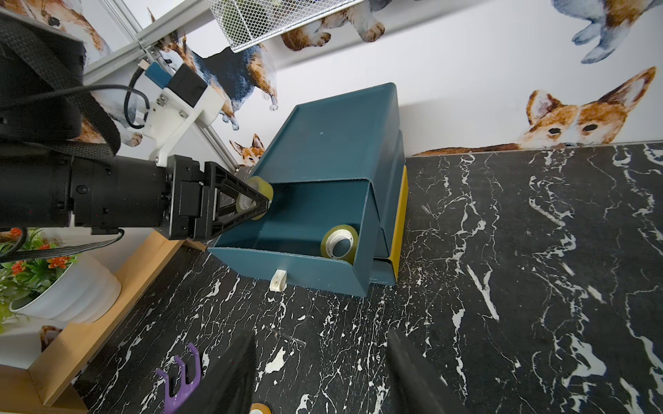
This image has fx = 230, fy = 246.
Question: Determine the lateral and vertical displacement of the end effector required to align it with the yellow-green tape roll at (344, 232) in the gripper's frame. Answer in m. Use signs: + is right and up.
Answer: (0.025, -0.060)

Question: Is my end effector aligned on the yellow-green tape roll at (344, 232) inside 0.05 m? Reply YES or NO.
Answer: NO

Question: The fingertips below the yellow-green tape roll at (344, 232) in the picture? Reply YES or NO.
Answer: YES

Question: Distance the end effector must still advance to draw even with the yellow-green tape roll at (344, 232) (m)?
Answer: 0.177

